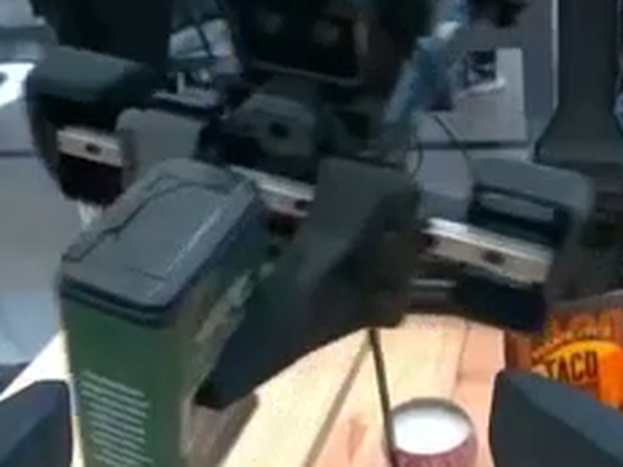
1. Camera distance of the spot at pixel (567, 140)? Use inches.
25.5 inches
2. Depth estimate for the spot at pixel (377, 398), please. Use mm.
671 millimetres
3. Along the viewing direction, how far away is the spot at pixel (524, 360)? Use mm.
544 millimetres
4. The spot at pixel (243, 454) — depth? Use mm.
419 millimetres
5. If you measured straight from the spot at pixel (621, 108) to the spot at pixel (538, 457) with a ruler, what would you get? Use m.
0.583 metres
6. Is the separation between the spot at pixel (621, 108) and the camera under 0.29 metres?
No
